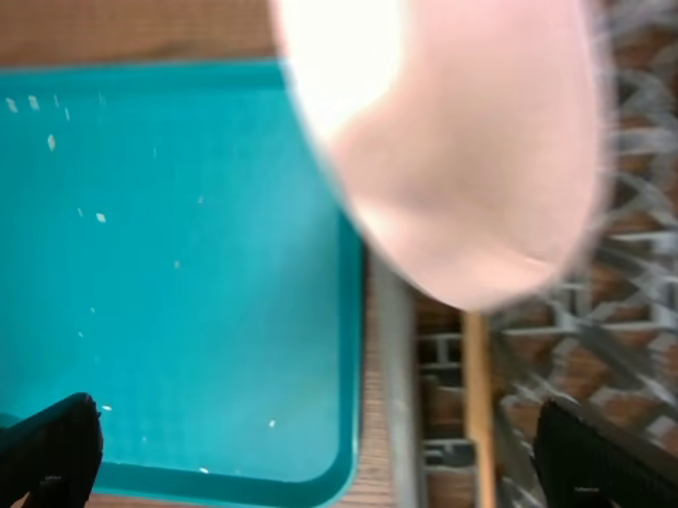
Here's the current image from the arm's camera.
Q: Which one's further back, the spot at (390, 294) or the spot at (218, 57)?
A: spot at (218, 57)
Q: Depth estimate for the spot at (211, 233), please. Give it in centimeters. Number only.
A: 30.2
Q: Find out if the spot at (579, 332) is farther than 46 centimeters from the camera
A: no
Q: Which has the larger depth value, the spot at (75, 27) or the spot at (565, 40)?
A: spot at (75, 27)
